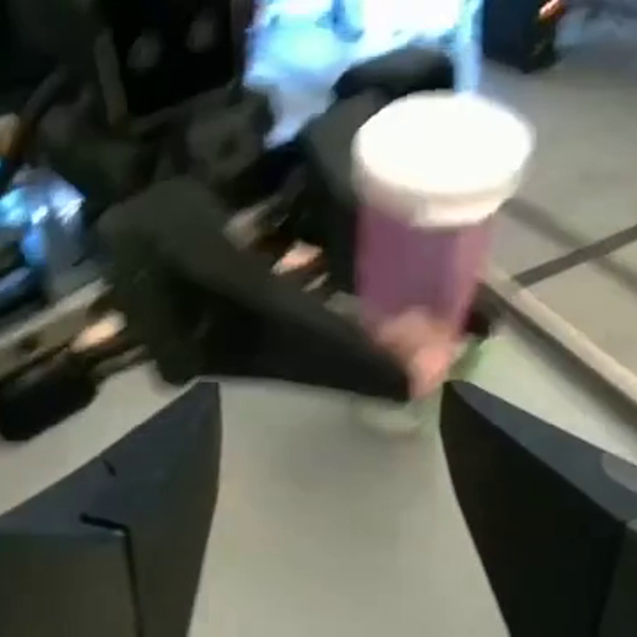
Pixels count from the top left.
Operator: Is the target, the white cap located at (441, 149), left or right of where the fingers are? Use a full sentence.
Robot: Relative to the end effector, the white cap located at (441, 149) falls on the right.
